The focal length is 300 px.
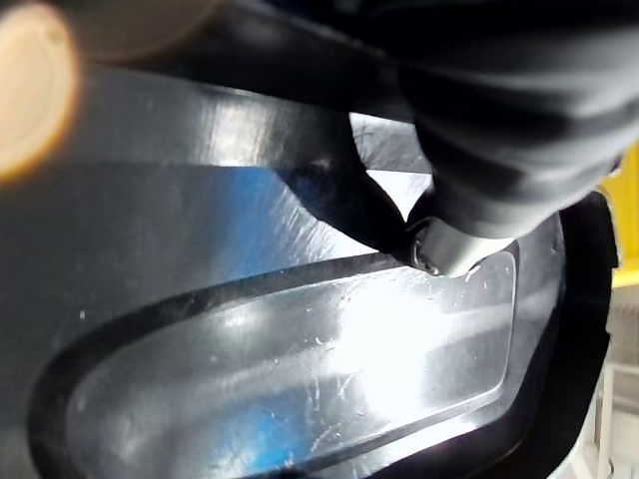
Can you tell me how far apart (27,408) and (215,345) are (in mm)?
41

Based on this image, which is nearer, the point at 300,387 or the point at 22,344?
the point at 22,344

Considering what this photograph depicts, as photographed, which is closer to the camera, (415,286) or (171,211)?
(171,211)

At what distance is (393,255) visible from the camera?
0.104 metres

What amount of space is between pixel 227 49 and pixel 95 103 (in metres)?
0.030

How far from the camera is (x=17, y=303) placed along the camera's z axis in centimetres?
6.4

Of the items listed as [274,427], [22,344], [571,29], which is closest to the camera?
[571,29]

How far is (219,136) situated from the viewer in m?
0.075

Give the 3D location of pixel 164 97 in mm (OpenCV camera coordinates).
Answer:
(-37, -34, 69)

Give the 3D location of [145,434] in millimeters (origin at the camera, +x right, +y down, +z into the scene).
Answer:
(-49, 50, 81)

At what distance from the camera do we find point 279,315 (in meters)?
0.090

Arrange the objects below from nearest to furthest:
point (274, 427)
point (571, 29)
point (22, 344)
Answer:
point (571, 29), point (22, 344), point (274, 427)

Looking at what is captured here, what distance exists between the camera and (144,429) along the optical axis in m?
0.080

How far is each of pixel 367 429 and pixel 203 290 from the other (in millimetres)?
82

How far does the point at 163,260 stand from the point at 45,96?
4.0cm

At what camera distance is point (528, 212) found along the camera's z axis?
63 millimetres

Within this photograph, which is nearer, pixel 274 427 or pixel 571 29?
pixel 571 29

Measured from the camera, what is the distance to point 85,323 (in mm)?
71

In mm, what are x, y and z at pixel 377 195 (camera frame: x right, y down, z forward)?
(16, -17, 96)

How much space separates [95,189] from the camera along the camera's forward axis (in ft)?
0.220

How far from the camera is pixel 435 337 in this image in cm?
11.9
